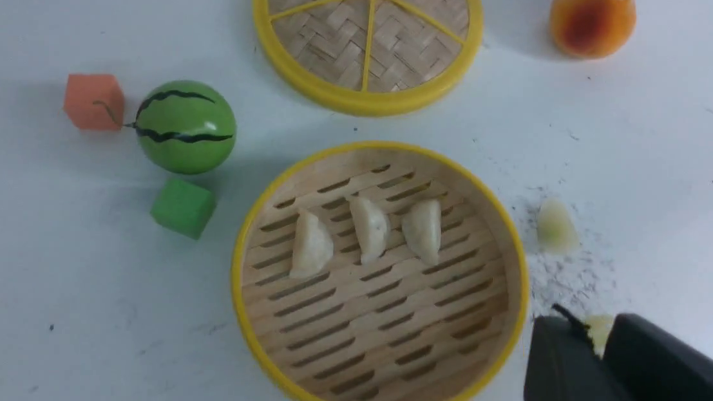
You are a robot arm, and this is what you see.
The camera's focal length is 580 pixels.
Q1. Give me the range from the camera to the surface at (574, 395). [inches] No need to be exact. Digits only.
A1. 3

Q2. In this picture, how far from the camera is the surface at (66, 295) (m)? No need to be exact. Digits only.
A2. 0.46

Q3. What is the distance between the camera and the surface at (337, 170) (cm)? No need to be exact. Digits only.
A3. 48

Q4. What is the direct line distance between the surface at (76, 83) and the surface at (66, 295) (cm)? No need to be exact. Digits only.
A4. 17

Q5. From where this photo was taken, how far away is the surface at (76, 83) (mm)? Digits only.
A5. 490

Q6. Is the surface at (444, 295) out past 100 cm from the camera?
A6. No

